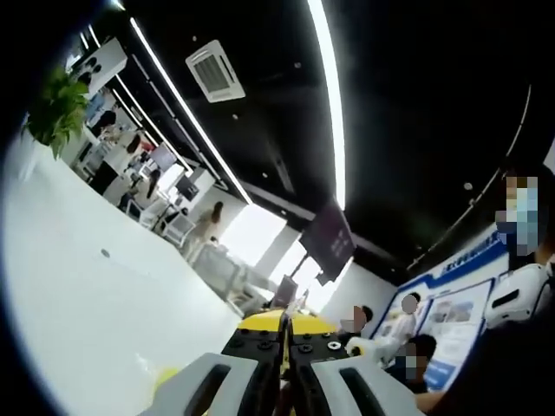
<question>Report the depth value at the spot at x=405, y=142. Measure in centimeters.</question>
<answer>Looks like 158.5 centimeters.</answer>
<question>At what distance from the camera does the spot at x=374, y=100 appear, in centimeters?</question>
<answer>Estimated at 138.4 centimeters.</answer>
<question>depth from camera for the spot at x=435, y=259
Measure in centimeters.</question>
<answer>The spot at x=435, y=259 sits about 244.3 centimeters away.</answer>
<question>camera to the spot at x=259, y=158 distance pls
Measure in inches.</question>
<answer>Maybe 137.6 inches.</answer>
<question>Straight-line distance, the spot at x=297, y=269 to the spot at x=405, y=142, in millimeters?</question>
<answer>Straight line: 1795 millimeters.</answer>
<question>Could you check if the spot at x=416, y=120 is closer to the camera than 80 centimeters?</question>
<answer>Nope.</answer>
